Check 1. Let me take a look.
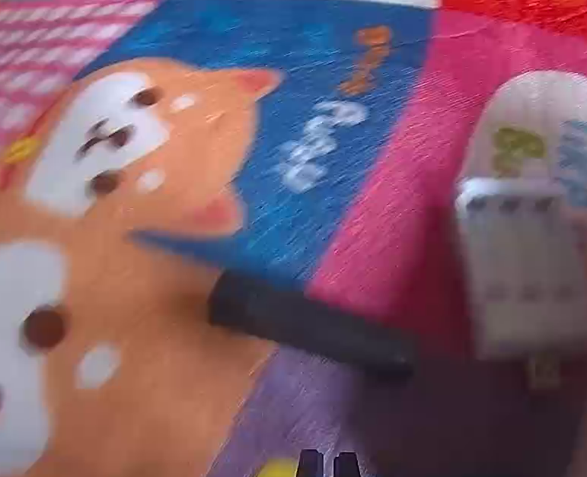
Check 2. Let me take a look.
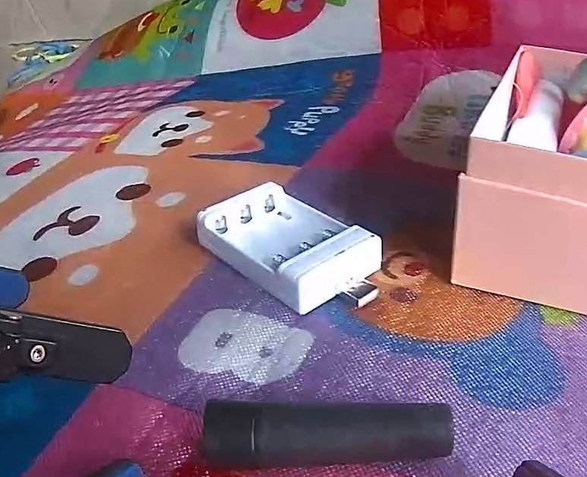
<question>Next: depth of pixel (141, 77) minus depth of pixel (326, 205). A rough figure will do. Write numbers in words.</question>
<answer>thirty-one centimetres</answer>
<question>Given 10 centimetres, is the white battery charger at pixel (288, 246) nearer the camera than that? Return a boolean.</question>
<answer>false</answer>
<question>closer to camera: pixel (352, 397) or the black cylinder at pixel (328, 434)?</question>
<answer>the black cylinder at pixel (328, 434)</answer>
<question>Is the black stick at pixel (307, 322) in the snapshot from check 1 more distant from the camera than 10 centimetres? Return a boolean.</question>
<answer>true</answer>
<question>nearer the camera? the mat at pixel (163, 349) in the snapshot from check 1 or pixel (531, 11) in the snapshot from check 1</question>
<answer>the mat at pixel (163, 349) in the snapshot from check 1</answer>
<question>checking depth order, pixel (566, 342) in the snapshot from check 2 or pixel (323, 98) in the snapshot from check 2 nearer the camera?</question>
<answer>pixel (566, 342) in the snapshot from check 2</answer>
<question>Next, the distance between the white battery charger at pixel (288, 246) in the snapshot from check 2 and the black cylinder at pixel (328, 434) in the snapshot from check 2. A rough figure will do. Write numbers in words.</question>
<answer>thirteen centimetres</answer>
